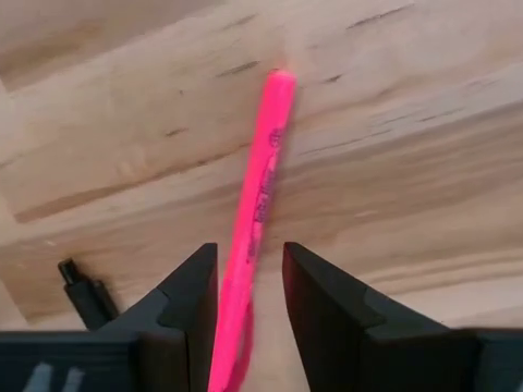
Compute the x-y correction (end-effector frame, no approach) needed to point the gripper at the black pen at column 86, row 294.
2.6 inches left, 1.2 inches down.
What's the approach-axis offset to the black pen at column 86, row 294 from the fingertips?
Approx. 0.9 inches.
